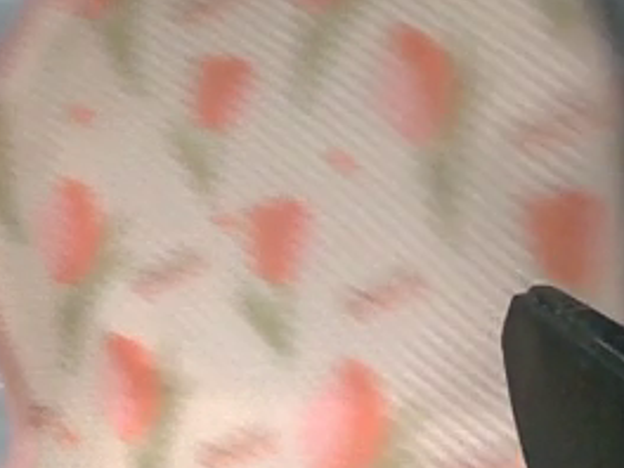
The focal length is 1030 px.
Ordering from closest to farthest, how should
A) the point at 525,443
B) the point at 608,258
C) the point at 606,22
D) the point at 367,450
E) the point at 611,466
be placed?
the point at 611,466, the point at 525,443, the point at 608,258, the point at 367,450, the point at 606,22

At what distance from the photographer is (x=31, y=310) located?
0.292 m

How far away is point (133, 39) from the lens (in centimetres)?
27.8

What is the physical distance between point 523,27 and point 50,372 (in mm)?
160

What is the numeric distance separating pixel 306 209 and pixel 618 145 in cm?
7.7

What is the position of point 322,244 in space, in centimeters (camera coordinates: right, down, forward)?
(0.2, 0.2, 25.8)

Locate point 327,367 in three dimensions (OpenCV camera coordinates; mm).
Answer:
(3, 32, 251)

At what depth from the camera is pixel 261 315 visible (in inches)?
10.35

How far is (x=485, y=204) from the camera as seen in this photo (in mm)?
235

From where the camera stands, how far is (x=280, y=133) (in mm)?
265

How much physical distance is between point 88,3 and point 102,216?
6.0 cm

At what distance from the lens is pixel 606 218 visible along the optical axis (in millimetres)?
222

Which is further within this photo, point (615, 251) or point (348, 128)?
point (348, 128)

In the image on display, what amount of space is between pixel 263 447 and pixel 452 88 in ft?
0.324

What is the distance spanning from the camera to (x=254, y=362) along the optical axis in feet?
0.856

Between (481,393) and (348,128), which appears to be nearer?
(481,393)

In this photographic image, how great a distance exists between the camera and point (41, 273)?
0.954ft

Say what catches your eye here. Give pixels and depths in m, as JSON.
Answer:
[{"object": "laundry bag", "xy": [294, 327], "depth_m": 0.258}]
